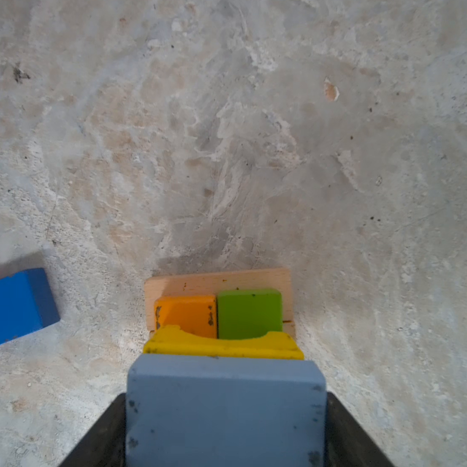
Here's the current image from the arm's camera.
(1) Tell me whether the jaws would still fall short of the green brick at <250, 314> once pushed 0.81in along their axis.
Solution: yes
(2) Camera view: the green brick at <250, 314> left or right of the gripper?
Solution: right
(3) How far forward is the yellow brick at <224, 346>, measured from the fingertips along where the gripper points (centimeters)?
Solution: 1.7cm
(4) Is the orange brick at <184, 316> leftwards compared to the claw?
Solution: yes
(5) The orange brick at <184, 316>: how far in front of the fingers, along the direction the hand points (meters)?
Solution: 0.042m
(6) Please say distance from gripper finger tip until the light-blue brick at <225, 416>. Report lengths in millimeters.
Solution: 12mm
